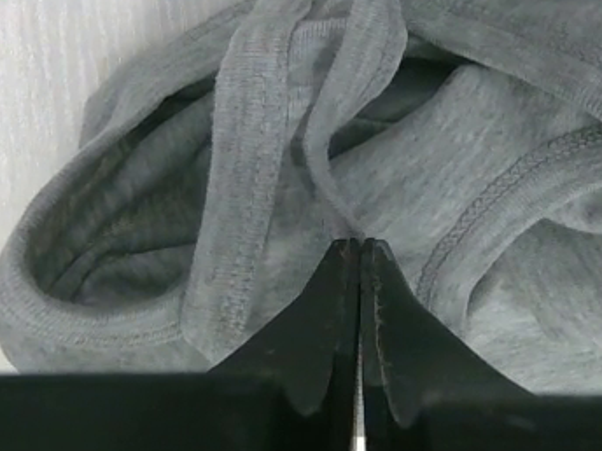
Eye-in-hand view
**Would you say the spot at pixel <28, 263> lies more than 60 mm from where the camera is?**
yes

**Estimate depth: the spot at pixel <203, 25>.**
173 mm

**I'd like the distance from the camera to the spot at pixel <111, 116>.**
165 mm

